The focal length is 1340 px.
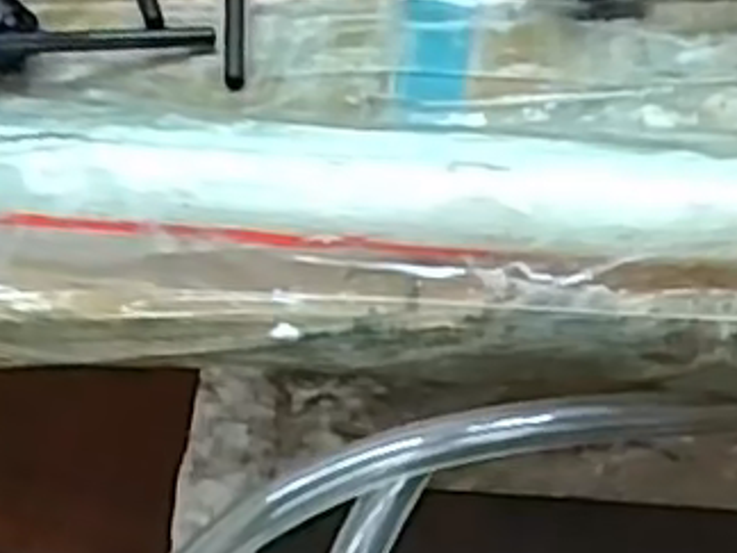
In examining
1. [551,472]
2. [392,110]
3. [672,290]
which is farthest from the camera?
[551,472]

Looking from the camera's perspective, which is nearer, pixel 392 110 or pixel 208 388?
pixel 392 110

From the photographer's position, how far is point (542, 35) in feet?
0.918

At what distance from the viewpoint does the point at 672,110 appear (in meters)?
0.254

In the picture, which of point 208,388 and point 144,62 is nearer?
point 144,62

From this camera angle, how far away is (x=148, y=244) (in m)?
0.231

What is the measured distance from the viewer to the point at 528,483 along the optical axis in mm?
305

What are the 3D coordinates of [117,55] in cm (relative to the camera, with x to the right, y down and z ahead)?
(-5.3, -4.7, 28.4)

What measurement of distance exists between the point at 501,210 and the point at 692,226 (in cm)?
3.1

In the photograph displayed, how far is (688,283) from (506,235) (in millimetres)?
31

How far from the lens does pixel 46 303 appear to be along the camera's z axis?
0.235 m

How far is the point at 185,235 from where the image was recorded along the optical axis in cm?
23.1

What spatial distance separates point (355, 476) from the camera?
0.750 ft

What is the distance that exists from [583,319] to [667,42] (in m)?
0.082

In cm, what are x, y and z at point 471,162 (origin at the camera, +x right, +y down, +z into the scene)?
(1.7, -1.9, 22.4)

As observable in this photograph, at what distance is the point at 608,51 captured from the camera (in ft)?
0.905

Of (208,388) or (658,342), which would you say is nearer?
(658,342)

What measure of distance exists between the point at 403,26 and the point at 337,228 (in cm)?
7.1

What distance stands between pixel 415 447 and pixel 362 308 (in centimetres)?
2.6

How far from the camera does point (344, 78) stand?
10.76 inches

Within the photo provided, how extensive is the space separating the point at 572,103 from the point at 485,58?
0.95 inches

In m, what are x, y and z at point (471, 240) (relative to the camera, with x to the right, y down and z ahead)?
(0.017, -0.006, 0.224)

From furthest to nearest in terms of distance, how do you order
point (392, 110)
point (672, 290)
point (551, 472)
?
point (551, 472)
point (392, 110)
point (672, 290)
